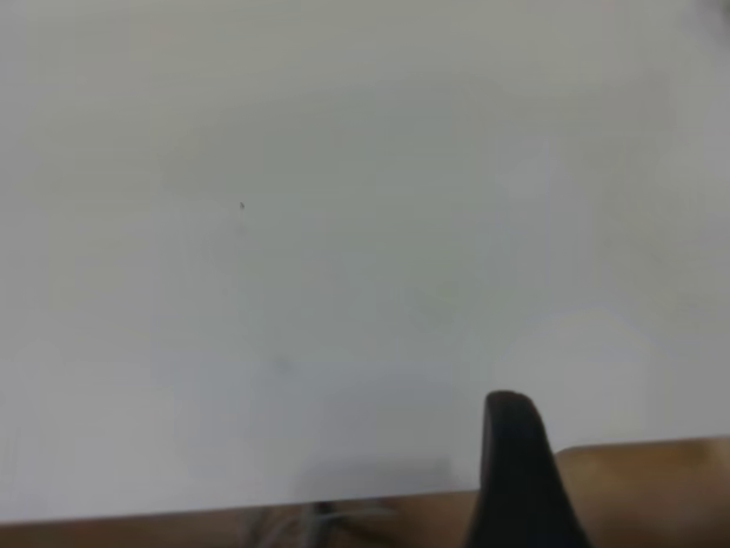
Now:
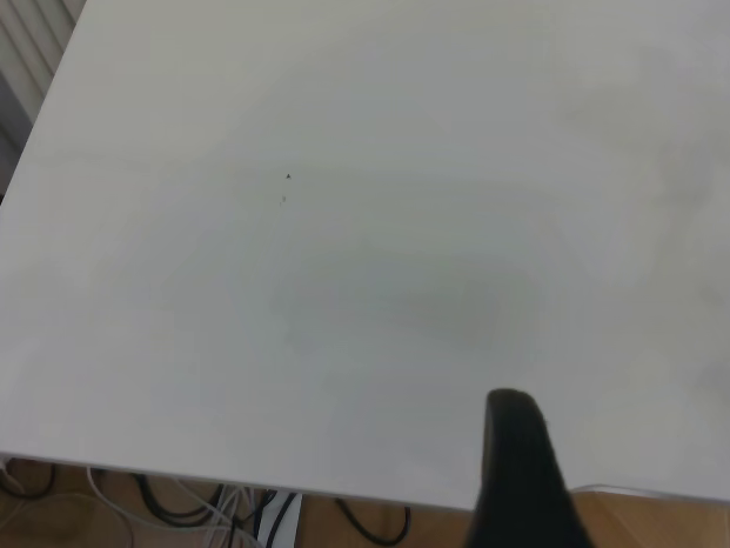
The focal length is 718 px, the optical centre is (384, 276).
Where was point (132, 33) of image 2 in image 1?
[51, 81]
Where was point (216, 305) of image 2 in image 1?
[210, 349]
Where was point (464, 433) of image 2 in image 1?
[457, 423]
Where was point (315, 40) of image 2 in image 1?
[234, 49]
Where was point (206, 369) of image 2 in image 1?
[217, 412]
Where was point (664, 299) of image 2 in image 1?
[616, 258]
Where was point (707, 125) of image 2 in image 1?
[635, 64]
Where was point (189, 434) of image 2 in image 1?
[218, 474]
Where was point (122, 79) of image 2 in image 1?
[57, 134]
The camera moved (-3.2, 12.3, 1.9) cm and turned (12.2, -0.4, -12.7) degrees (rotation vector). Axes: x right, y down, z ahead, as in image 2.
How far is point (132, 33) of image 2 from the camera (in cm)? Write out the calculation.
Same point in image 1: (51, 81)
Lens distortion: small
Corrected for the turn = (51, 81) rotated by (-12.2, 0.4, 12.7) degrees = (103, 174)
Disparity in y = 174 - 33 = 141 px
Pixels from centre = 174 - 276 = -102 px
Depth = (focal length * move down - pixels from centre * move ahead) / disparity = (718 * 12.3 - (-102) * 1.9) / 141 = (8831.4 - (-193.8)) / 141 = 9025.2 / 141 = 64.0 cm
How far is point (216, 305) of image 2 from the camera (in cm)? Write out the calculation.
Same point in image 1: (210, 349)
Lens distortion: small
Corrected for the turn = (210, 349) rotated by (-12.2, 0.4, 12.7) degrees = (179, 466)
Disparity in y = 466 - 305 = 161 px
Pixels from centre = 466 - 276 = 190 px
Depth = (focal length * move down - pixels from centre * move ahead) / disparity = (718 * 12.3 - 190 * 1.9) / 161 = (8831.4 - 361) / 161 = 8470.4 / 161 = 52.6 cm
